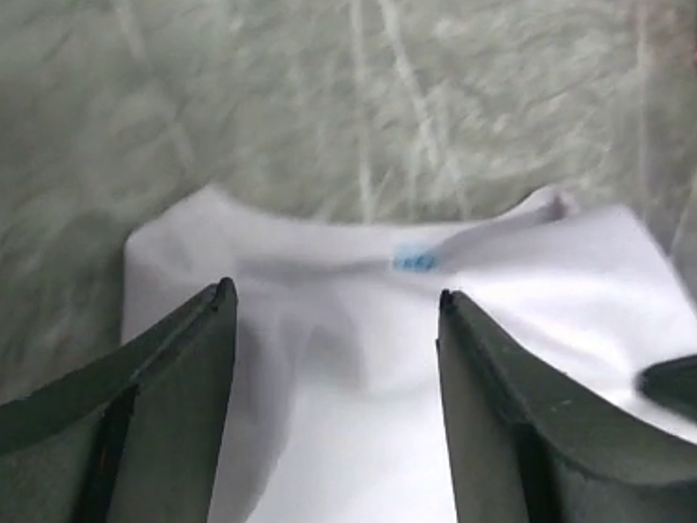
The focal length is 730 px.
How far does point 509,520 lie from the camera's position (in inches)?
3.07

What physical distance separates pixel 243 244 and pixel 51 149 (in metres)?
0.061

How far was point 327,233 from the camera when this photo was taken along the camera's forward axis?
9.50 inches

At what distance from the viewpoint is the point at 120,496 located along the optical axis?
0.085 m

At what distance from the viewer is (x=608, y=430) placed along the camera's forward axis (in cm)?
7.9

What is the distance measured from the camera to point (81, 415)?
3.28 inches

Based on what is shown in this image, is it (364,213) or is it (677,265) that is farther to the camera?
(677,265)

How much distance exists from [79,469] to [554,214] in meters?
0.281

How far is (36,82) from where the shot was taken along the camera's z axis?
18.3 centimetres

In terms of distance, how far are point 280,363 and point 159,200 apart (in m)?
0.058

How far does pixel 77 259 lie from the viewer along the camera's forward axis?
0.191m

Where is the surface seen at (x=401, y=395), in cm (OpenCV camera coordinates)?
(1.6, 3.9, 21.5)

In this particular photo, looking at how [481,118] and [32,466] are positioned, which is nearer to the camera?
[32,466]

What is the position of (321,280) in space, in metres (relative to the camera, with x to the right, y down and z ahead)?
(-0.008, 0.005, 0.218)

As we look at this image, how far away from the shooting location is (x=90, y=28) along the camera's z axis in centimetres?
19.1

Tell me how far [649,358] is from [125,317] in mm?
191

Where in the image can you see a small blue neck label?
(418, 259)

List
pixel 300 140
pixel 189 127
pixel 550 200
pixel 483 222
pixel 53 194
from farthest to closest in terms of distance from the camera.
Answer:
pixel 550 200 > pixel 483 222 > pixel 300 140 > pixel 189 127 > pixel 53 194
